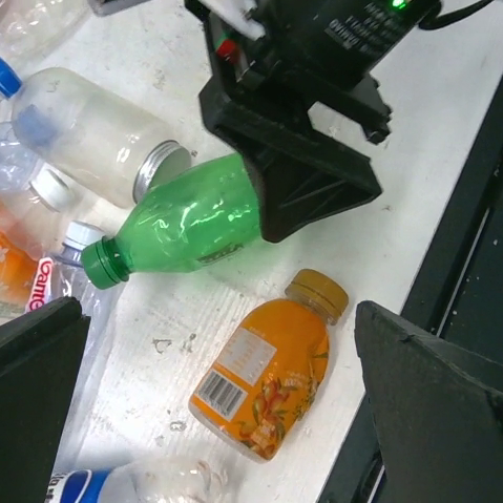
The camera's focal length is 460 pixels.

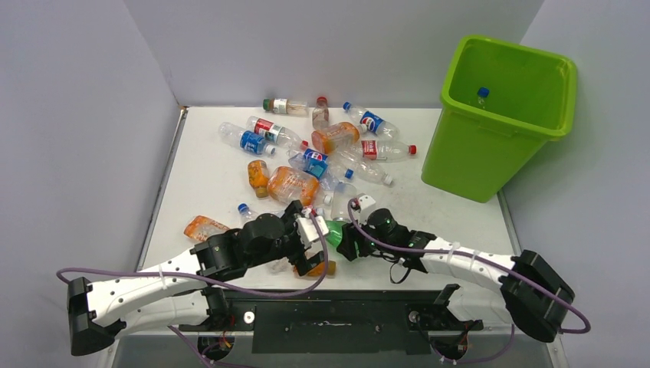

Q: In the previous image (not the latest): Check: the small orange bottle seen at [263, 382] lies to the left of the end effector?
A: No
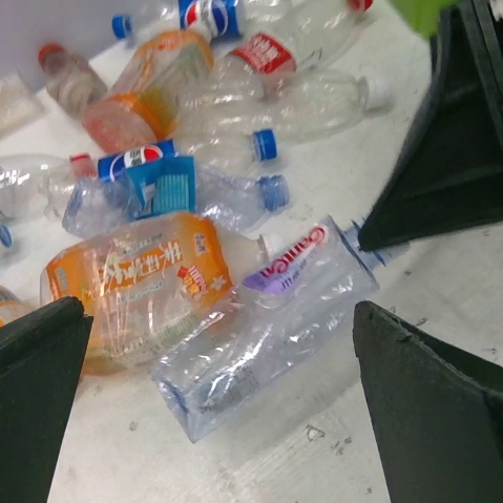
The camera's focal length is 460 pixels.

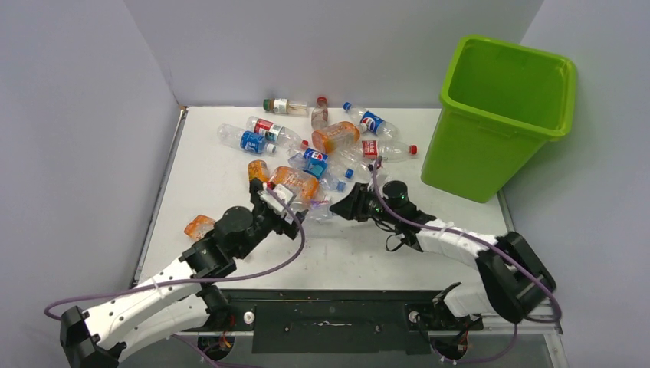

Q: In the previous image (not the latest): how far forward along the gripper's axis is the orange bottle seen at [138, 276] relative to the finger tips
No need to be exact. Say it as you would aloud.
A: Thirteen centimetres
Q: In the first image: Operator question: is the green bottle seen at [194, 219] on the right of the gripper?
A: No
